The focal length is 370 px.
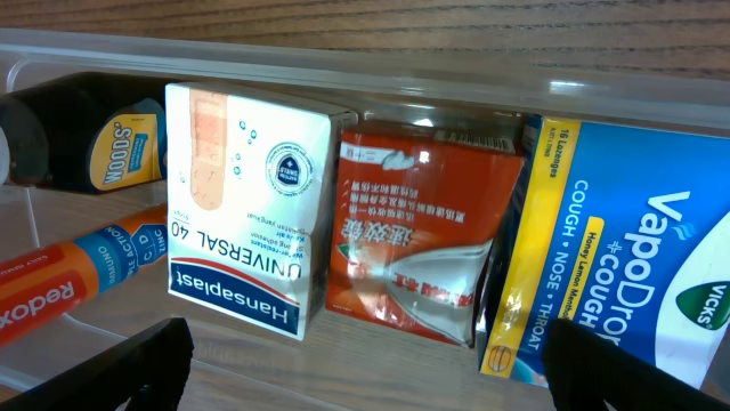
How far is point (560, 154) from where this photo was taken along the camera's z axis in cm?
12.6

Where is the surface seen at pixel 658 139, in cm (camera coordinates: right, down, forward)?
(9.6, -2.1, 11.9)

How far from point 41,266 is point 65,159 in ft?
0.14

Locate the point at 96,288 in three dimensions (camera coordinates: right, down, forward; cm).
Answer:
(-11.0, 3.5, 15.2)

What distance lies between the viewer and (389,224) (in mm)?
147

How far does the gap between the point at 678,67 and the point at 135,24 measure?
25.5 cm

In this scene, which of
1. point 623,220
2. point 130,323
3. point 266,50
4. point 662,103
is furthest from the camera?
point 130,323

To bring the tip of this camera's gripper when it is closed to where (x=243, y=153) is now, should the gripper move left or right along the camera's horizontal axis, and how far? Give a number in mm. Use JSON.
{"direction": "left", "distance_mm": 48}

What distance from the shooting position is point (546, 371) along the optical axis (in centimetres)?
9.3

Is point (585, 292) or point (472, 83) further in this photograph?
point (472, 83)

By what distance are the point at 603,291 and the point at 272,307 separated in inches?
5.29

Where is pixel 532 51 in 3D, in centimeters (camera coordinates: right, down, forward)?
(7.1, -6.3, 15.3)

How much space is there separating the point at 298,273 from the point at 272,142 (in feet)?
0.19

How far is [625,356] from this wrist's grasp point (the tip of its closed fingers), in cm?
5.7

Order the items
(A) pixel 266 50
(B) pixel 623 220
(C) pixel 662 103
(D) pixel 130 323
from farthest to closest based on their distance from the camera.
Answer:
(D) pixel 130 323 > (A) pixel 266 50 > (C) pixel 662 103 > (B) pixel 623 220

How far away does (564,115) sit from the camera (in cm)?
12.4

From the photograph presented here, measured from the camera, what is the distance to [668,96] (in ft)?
0.48

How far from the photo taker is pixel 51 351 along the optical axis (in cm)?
29.3

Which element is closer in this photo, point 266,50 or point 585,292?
point 585,292

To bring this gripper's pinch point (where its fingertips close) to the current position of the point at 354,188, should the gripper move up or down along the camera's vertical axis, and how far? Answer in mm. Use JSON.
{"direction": "up", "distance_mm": 41}

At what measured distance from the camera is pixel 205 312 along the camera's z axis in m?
0.24

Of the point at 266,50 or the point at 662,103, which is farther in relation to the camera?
the point at 266,50

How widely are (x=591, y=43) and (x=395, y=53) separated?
80 mm

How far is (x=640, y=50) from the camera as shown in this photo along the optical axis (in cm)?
14.4

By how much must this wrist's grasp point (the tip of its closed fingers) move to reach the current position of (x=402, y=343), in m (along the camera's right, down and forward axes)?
(0.023, 0.043, 0.112)

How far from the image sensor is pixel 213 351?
0.25 m
